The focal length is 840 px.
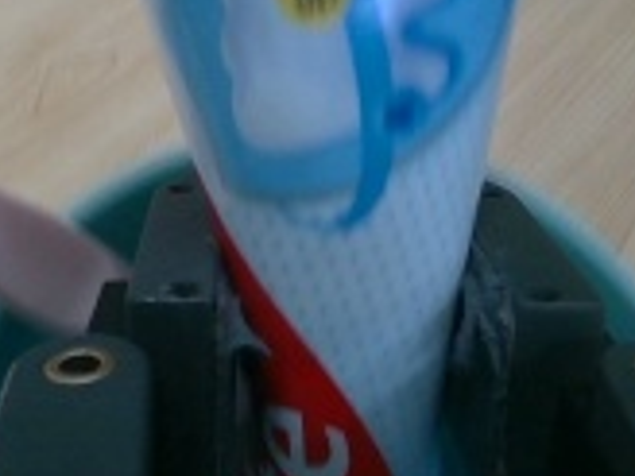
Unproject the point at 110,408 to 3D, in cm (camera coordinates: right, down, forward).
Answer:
(-1.7, 1.4, 6.8)

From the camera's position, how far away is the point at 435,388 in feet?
0.298

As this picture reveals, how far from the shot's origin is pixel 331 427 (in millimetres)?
86

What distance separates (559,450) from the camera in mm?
81

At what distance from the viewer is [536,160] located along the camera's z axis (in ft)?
0.815

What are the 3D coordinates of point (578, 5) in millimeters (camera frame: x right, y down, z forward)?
(87, -78, 288)

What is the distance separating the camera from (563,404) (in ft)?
0.263

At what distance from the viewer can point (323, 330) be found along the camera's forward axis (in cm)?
8.3

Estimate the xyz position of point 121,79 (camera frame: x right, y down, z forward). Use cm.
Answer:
(-5.8, -4.7, 24.7)

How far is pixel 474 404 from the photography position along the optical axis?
0.285ft

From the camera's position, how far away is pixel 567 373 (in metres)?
0.080

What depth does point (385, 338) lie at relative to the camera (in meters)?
0.085

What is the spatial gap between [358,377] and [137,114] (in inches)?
6.80
